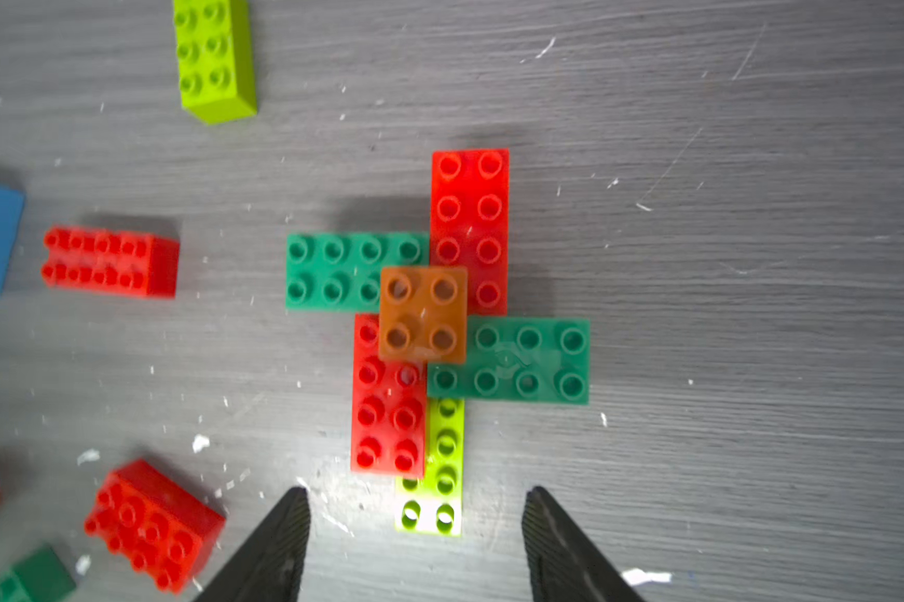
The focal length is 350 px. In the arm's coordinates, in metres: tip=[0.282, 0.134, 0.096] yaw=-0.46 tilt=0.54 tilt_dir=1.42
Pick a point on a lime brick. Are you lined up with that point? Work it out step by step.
Lime brick: pixel (447, 452)
Going straight down, the gripper lands at: (449, 431)
Offset right in the picture ≈ -0.001 m
Offset up in the picture ≈ -0.008 m
Picture right, in the arm's axes = (cos(yaw), sin(yaw)) = (cos(-0.46), sin(-0.46)) = (0.896, -0.444)
Picture up, in the arm's axes = (-sin(yaw), cos(yaw)) = (0.444, 0.896)
Move = offset right · picture right + offset up · picture up = -0.001 · (0.896, -0.444) + (-0.008) · (0.444, 0.896) = (-0.004, -0.007) m
New position = tip + move = (0.282, 0.134) + (-0.004, -0.007) = (0.278, 0.127) m
Length of the move = √((-0.004)² + (-0.007)²) = 0.008 m
Lined up (within 0.02 m)? 0.008 < 0.02, so yes
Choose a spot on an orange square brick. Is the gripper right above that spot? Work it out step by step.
Orange square brick: pixel (422, 313)
Going straight down, the gripper lands at: (449, 431)
Offset right in the picture ≈ -0.007 m
Offset up in the picture ≈ 0.049 m
Picture right, in the arm's axes = (cos(yaw), sin(yaw)) = (cos(-0.46), sin(-0.46)) = (0.896, -0.444)
Picture up, in the arm's axes = (-sin(yaw), cos(yaw)) = (0.444, 0.896)
Move = offset right · picture right + offset up · picture up = -0.007 · (0.896, -0.444) + 0.049 · (0.444, 0.896) = (0.015, 0.047) m
New position = tip + move = (0.282, 0.134) + (0.015, 0.047) = (0.297, 0.181) m
Length of the move = √(0.015² + 0.047²) = 0.049 m
Lined up (within 0.02 m)? 0.049 ≥ 0.02, so no
